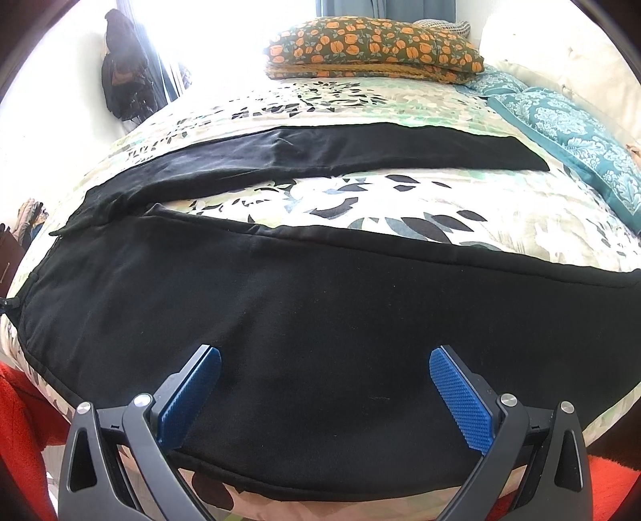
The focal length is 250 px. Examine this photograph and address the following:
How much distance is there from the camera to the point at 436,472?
0.287 ft

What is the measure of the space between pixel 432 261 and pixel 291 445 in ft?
0.49

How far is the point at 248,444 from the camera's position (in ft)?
0.34

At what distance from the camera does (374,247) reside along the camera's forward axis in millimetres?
175

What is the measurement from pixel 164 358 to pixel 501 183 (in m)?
0.40

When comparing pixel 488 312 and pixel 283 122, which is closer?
pixel 488 312

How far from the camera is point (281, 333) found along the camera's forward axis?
0.14 metres

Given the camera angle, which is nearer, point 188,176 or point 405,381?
point 405,381

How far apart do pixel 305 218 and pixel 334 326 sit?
105 millimetres

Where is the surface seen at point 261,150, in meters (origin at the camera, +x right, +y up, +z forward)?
(-0.088, 0.175, 0.307)

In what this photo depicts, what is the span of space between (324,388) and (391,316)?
59 mm

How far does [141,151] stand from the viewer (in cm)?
44.2

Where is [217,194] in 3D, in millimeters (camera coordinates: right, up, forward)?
(-122, 92, 254)

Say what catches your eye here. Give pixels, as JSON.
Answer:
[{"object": "pillow", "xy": [371, 48]}, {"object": "curtained window", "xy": [224, 36]}]

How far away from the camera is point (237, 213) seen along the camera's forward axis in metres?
0.22

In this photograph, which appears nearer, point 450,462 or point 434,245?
point 450,462

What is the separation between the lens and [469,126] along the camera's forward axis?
0.39m

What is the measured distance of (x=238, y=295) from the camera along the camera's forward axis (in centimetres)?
16.0
